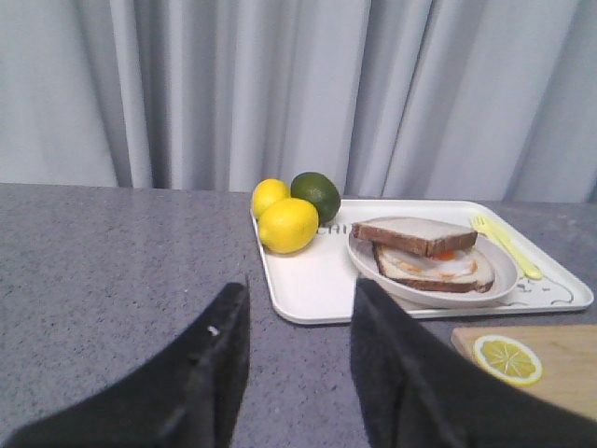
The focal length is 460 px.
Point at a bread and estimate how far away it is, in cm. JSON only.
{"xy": [413, 235], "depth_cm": 50.5}
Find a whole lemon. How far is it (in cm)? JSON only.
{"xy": [289, 223], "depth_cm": 53.7}
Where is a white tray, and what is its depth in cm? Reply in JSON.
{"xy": [310, 280], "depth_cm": 51.7}
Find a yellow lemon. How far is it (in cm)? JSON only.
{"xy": [502, 355], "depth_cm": 41.7}
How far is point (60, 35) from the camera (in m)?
0.58
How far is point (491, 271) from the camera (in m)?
0.54
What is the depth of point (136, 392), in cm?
6.8
